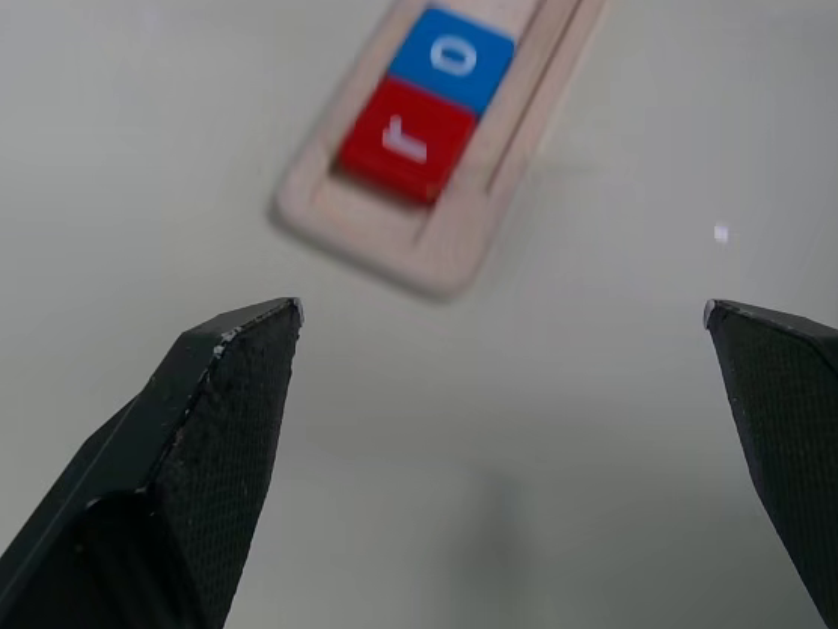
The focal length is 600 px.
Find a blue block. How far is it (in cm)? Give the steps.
Location: (452, 56)
Opposite edges: (409, 36), (500, 79)
Size in pixels = sqrt((500 - 409)**2 + (79 - 36)**2) = 101 px
True size ~ 3.0 cm
Depth = focal length * true size / size in pixels = 600 * 3.0 / 101 = 17.8 cm
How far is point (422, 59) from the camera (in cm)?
17.6
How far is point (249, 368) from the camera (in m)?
0.078
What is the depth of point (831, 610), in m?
0.069
